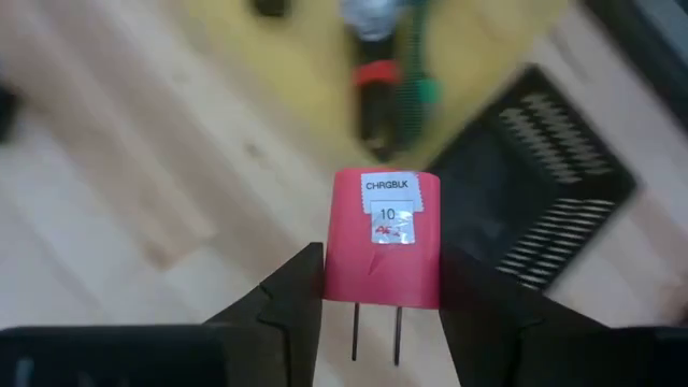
1. what depth is the spot at <139, 120> at
Reply in plain English.
The depth of the spot at <139, 120> is 245 mm.
2. what depth is the red-pink charger plug seen at <384, 239> at
Reply in plain English.
The depth of the red-pink charger plug seen at <384, 239> is 95 mm.
3. what depth is the spot at <108, 127> at
Reply in plain English.
The depth of the spot at <108, 127> is 241 mm.
4. what depth is the spot at <646, 24> at
Reply in plain English.
The depth of the spot at <646, 24> is 292 mm.
5. what depth is the spot at <342, 284> at
Reply in plain English.
The depth of the spot at <342, 284> is 94 mm.
6. what depth is the spot at <117, 47> at
Reply in plain English.
The depth of the spot at <117, 47> is 248 mm.
7. How far do you reckon the spot at <342, 284> is from the red-pink charger plug seen at <384, 239>? Reply in plain English.
From the spot at <342, 284> to the red-pink charger plug seen at <384, 239> it is 17 mm.
